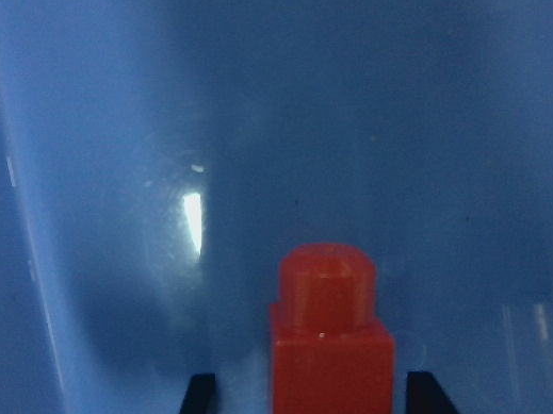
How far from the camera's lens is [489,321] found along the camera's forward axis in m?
0.16

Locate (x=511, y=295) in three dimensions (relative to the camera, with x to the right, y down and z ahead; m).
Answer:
(0.076, 0.029, 0.160)

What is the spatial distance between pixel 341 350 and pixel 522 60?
102 millimetres

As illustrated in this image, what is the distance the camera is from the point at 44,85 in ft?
0.47

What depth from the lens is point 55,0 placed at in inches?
5.48

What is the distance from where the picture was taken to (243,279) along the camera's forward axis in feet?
0.51

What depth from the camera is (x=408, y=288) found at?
15.8cm

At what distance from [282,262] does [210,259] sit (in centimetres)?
2.5

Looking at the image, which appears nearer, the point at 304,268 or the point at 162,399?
the point at 304,268

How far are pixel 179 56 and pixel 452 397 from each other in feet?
0.46

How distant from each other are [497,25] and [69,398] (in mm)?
174

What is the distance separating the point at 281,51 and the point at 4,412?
0.430 ft

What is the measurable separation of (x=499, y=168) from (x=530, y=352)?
63 millimetres

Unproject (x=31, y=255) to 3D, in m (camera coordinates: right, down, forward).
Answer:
(-0.073, 0.015, 0.147)

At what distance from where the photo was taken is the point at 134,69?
14.4 centimetres

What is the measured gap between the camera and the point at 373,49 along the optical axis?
147 millimetres

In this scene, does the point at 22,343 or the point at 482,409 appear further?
the point at 482,409

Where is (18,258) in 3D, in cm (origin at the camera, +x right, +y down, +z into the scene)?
(-7.6, 1.5, 14.4)

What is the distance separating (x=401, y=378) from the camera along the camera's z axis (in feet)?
0.53

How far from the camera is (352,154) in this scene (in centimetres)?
15.1

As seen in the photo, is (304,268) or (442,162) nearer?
(304,268)
